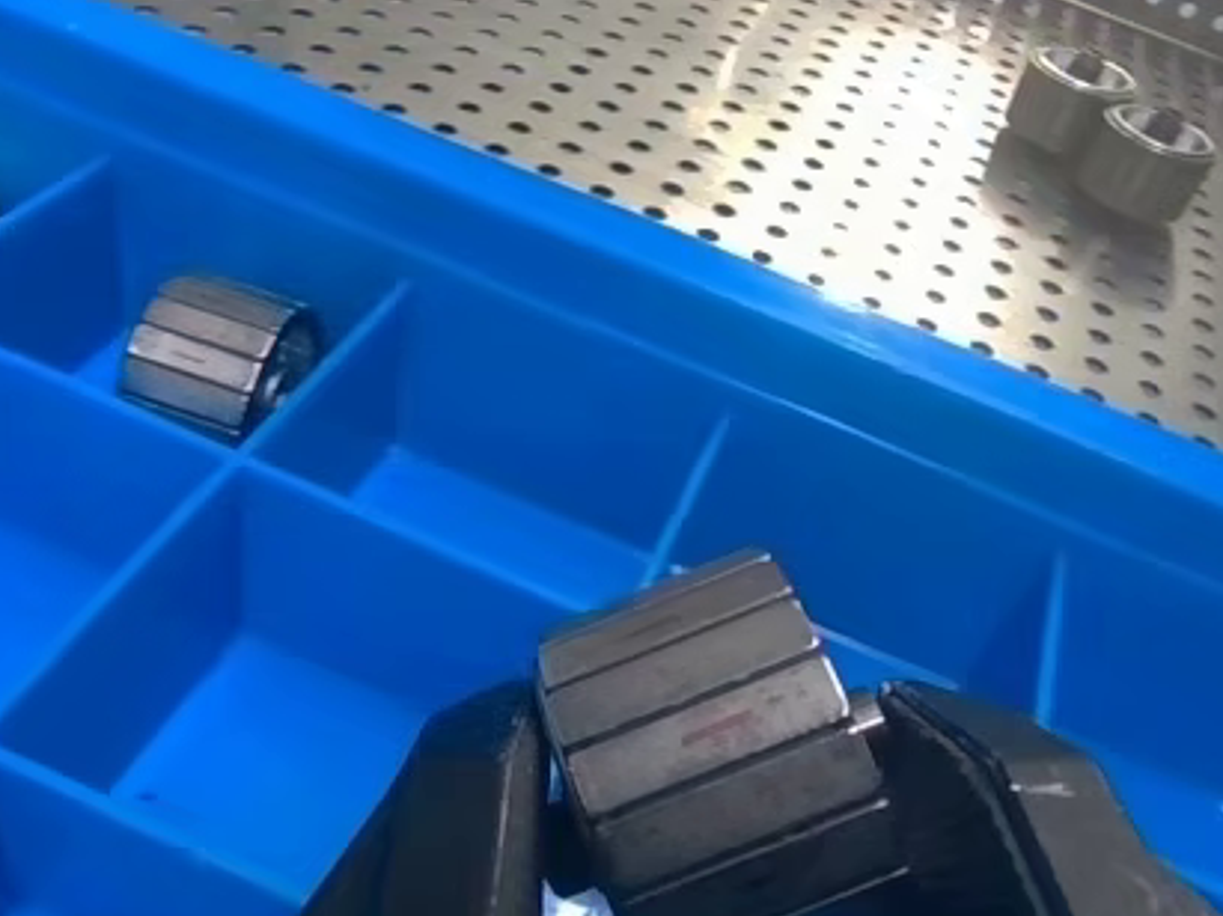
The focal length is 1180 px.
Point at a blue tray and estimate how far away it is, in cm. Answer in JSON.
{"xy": [28, 682], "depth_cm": 13.0}
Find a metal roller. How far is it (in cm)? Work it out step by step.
Pixel: (1144, 162)
Edge pixels: (1096, 132), (1195, 193)
Size in the image = √((1195 - 1096)² + (193 - 132)²) = 116 px
Physical size ≈ 3.6 cm
Depth = focal length × physical size / size in the image = 1180 × 3.6 / 116 = 36.6 cm
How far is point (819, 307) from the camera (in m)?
0.170
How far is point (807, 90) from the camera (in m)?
0.379
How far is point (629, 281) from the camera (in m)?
0.172
